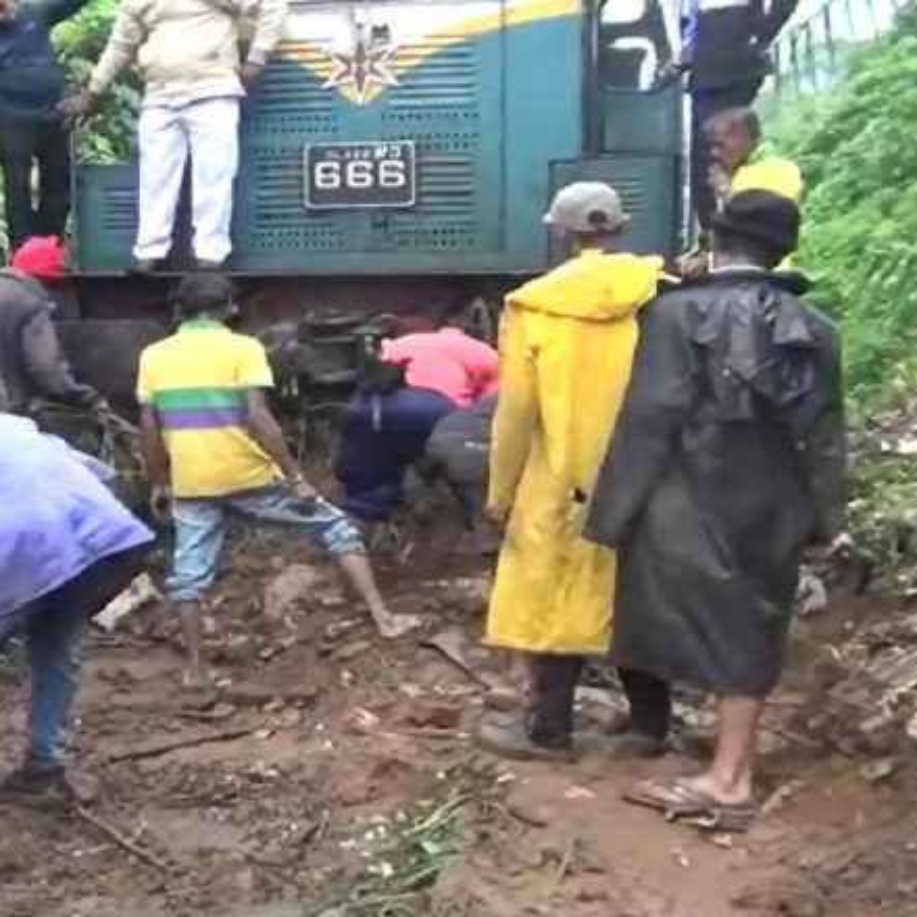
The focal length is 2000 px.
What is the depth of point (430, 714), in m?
6.20
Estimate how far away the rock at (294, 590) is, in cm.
785.9
